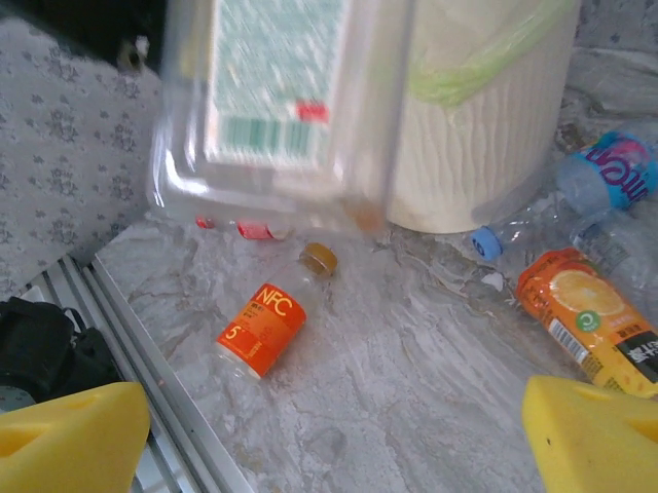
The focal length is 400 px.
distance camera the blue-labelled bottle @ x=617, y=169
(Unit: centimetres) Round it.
Approximately 35 centimetres.
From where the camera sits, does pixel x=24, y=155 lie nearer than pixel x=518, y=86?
No.
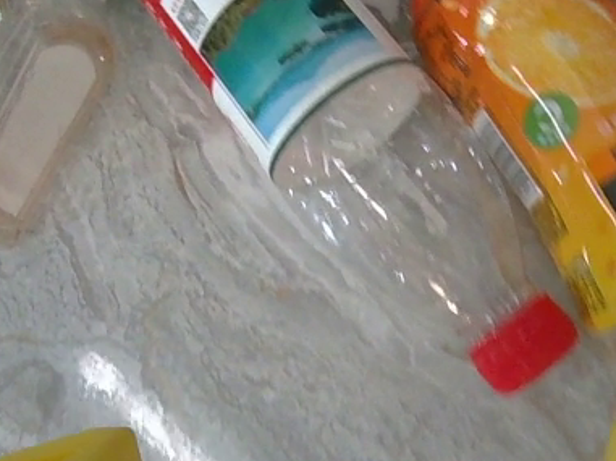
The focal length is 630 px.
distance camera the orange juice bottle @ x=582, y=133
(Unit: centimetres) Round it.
Approximately 17 centimetres.
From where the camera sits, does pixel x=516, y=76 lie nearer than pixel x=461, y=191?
Yes.
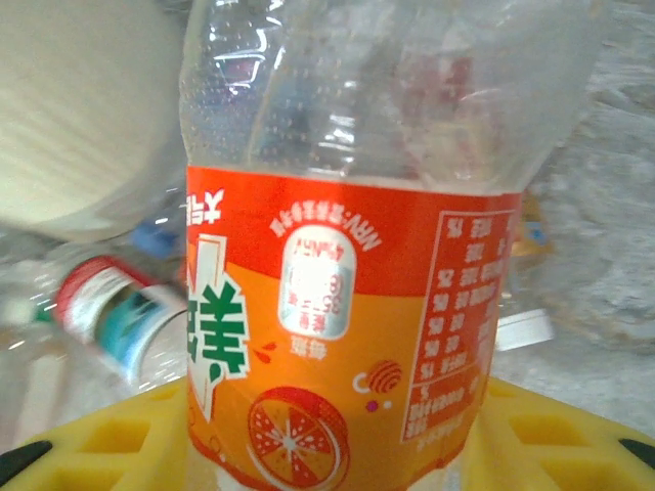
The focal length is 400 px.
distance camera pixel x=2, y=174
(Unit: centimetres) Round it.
Approximately 24 centimetres.
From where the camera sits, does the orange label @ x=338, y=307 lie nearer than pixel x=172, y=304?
Yes.
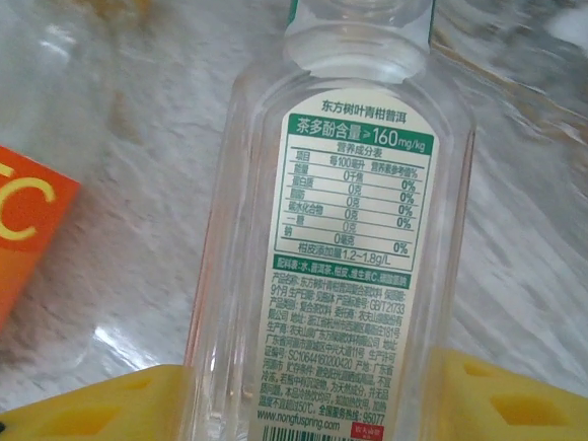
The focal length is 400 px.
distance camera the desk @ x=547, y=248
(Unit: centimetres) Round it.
Approximately 13 centimetres.
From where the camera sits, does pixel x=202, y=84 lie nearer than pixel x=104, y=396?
No.
